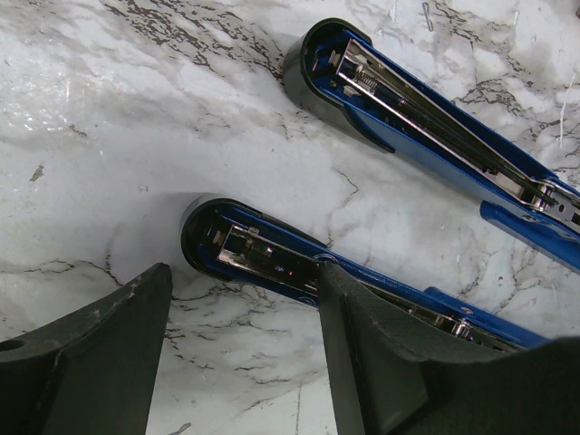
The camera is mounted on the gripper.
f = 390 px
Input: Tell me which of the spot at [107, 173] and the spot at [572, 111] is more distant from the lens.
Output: the spot at [572, 111]
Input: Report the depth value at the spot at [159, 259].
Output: 0.149 meters
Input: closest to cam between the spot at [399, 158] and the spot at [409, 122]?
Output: the spot at [409, 122]
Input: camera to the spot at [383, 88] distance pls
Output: 0.147 meters
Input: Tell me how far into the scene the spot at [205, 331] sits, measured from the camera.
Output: 0.164 meters
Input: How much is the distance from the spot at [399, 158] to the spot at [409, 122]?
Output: 0.037 meters
